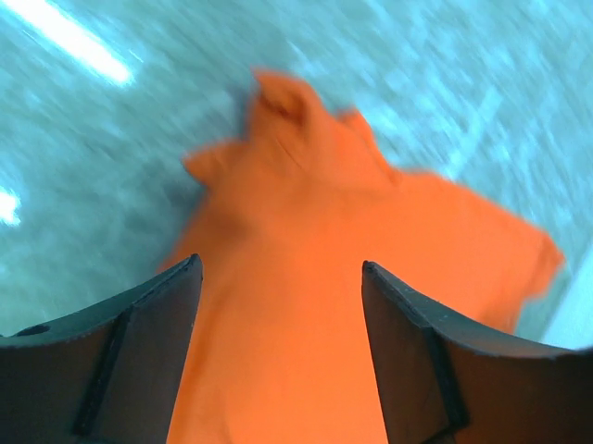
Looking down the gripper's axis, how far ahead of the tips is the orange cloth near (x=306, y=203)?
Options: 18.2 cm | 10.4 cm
10.4 cm
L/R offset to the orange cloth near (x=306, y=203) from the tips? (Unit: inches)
Right 0.5 in
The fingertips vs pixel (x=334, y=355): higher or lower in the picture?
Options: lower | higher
higher
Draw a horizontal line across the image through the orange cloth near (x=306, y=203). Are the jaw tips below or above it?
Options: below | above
below
